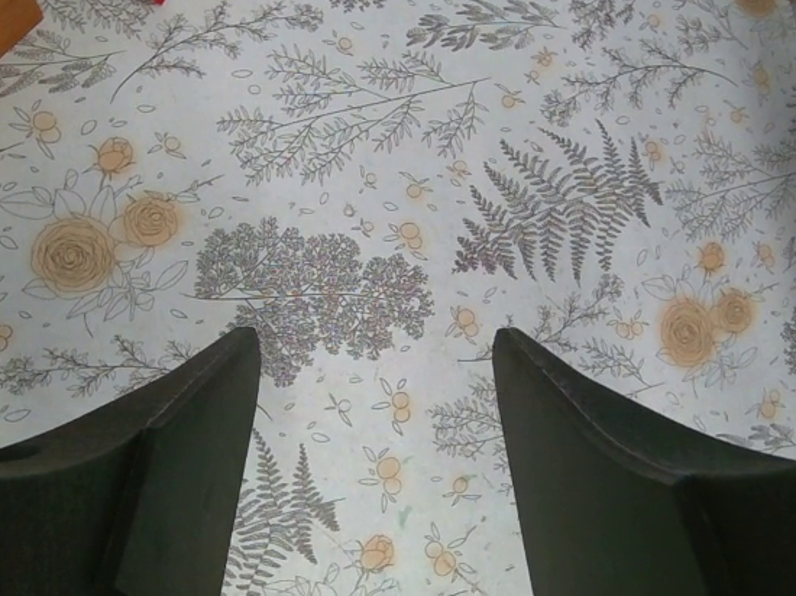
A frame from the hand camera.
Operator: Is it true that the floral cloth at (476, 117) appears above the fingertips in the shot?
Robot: Yes
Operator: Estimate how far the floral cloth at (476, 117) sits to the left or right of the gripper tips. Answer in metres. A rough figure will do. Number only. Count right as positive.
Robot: +0.06
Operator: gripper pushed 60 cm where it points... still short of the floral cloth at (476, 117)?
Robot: No
